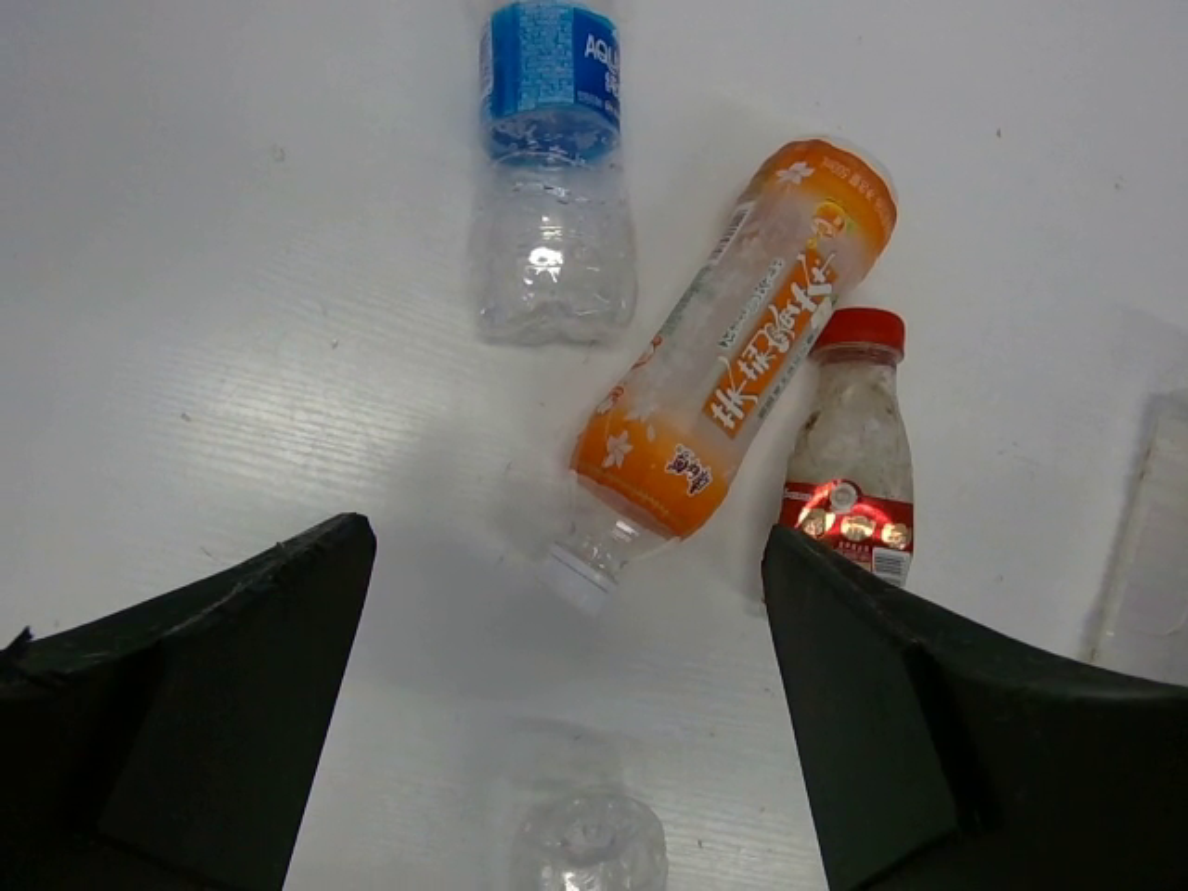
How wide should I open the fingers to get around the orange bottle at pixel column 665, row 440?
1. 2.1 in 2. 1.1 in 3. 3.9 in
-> 1
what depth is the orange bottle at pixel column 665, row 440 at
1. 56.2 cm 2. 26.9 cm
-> 2
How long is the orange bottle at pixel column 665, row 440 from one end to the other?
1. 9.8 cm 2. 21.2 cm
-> 2
